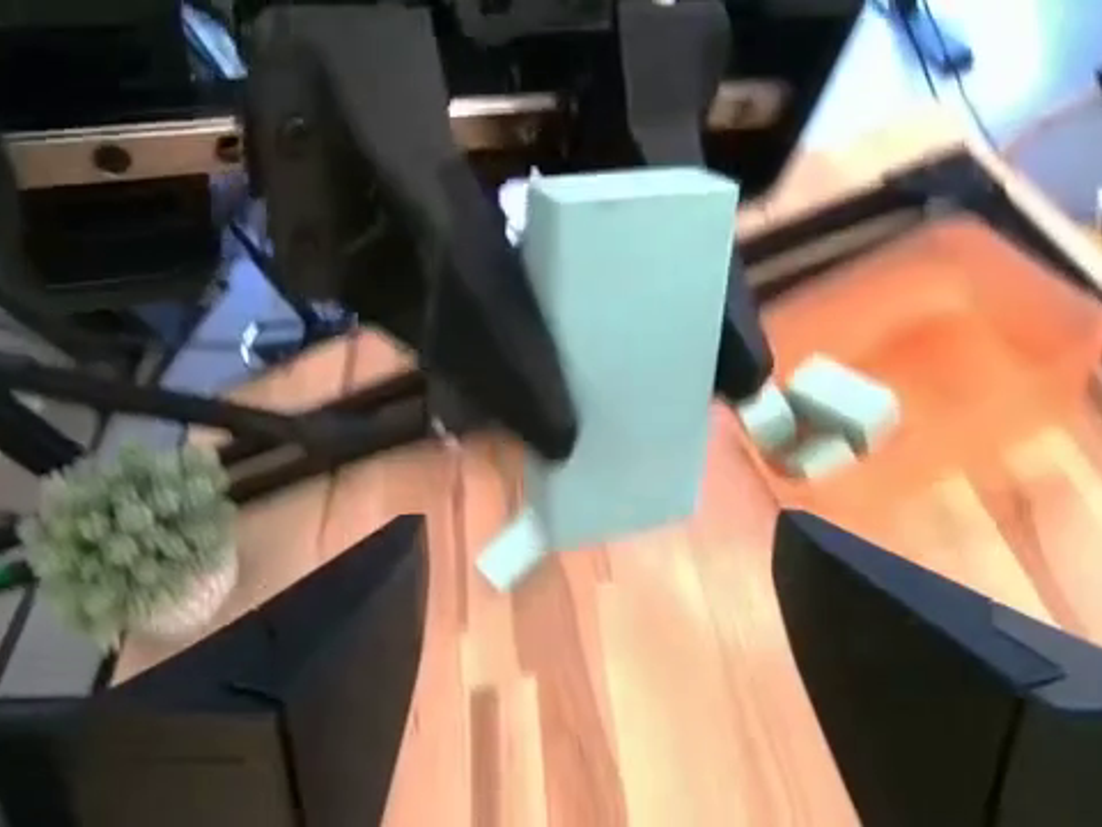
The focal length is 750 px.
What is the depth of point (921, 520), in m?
0.409
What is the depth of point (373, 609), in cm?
7.9
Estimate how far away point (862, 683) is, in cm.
8.1
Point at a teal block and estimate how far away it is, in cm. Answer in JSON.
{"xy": [841, 403], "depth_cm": 44.0}
